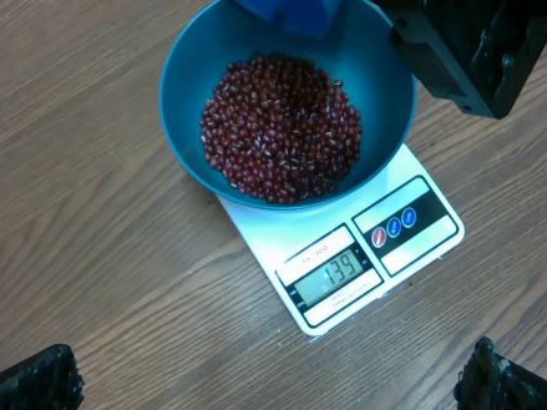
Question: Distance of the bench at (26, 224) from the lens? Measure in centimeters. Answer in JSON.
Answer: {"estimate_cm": 36.3}

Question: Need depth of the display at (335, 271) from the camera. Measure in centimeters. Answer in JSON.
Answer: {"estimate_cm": 31.6}

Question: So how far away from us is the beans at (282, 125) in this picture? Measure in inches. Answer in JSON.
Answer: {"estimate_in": 12.0}

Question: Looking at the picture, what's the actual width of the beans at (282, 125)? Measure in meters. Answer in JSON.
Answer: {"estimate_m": 0.121}

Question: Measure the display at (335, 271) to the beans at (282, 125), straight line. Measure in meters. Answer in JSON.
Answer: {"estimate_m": 0.119}

